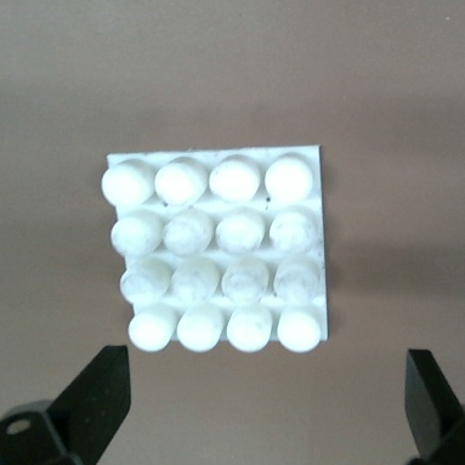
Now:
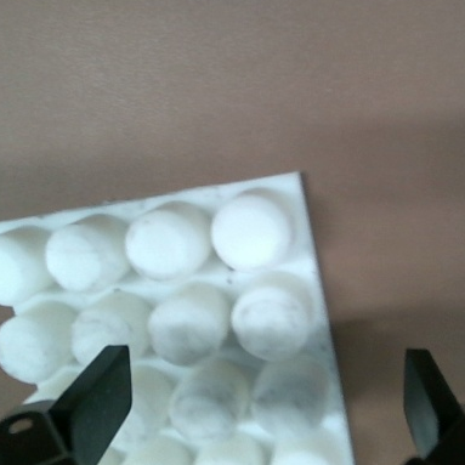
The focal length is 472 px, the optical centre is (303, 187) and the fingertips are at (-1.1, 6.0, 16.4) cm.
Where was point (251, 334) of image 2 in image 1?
[281, 240]
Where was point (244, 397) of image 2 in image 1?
[268, 279]
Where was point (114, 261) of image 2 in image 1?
[200, 188]
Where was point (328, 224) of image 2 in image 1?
[332, 180]
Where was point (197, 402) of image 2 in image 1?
[241, 278]
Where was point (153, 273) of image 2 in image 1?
[225, 197]
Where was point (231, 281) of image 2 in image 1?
[268, 208]
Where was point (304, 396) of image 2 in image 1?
[308, 279]
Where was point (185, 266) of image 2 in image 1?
[245, 196]
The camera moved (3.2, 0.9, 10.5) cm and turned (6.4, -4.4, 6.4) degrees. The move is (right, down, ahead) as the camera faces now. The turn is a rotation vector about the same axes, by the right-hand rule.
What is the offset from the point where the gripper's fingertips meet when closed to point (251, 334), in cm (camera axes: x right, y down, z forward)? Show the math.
In image 1: (281, 240)
Lens distortion: small
With the camera's turn undone = (281, 240) rotated by (-6.4, 4.4, -6.4) degrees = (326, 294)
Parallax in x = 326 - 251 = 75 px
Pixels from centre = 326 - 303 = 23 px
Depth = (focal length * move right - pixels from centre * move ahead) / parallax = (472 * 3.2 - 23 * 10.5) / 75 = (1510.4 - 241.5) / 75 = 1268.9 / 75 = 16.9 cm
Right of the camera = (x - centre x) * depth / focal length = (251 - 303) * 16.9 / 472 = -1.9 cm
Down from the camera = (y - centre y) * depth / focal length = (334 - 187) * 16.9 / 472 = 5.3 cm
Offset = (right, down, depth) - fingertips = (-1.9, 5.3, 16.9) - (-1.1, 6.0, 16.4) = (-0.8, -0.7, 0.5) cm
Between the fingers? maybe
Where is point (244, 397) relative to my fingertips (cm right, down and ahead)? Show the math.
In image 1: (268, 279)
Lens distortion: small
With the camera's turn undone = (268, 279) rotated by (-6.4, 4.4, -6.4) degrees = (318, 336)
Parallax in x = 318 - 244 = 74 px
Pixels from centre = 318 - 303 = 15 px
Depth = (focal length * move right - pixels from centre * move ahead) / parallax = (472 * 3.2 - 15 * 10.5) / 74 = (1510.4 - 157.5) / 74 = 1352.9 / 74 = 18.3 cm
Right of the camera = (x - centre x) * depth / focal length = (244 - 303) * 18.3 / 472 = -2.3 cm
Down from the camera = (y - centre y) * depth / focal length = (397 - 187) * 18.3 / 472 = 8.1 cm
Offset = (right, down, depth) - fingertips = (-2.3, 8.1, 18.3) - (-1.1, 6.0, 16.4) = (-1.2, 2.1, 1.9) cm
Between the fingers? no
